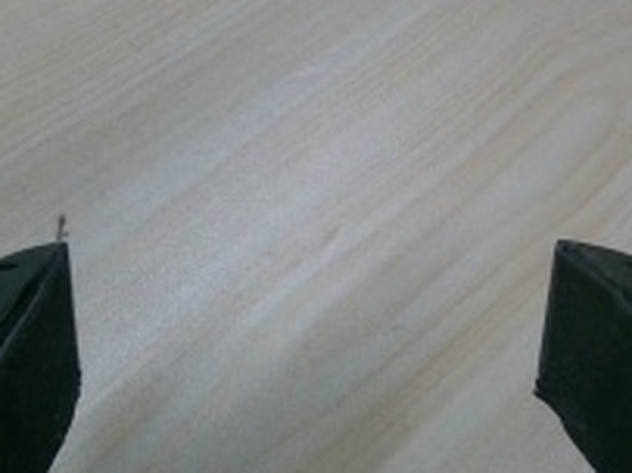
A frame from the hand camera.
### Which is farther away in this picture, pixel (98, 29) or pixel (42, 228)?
pixel (98, 29)

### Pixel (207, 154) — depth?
approx. 14.8 cm

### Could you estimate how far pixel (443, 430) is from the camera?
approx. 12.8 cm

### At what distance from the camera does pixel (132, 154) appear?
approx. 14.5 cm

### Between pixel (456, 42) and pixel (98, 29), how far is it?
approx. 8.9 cm

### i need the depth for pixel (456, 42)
approx. 17.4 cm

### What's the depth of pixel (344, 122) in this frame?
approx. 15.7 cm

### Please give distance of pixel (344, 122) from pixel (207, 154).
approx. 3.3 cm

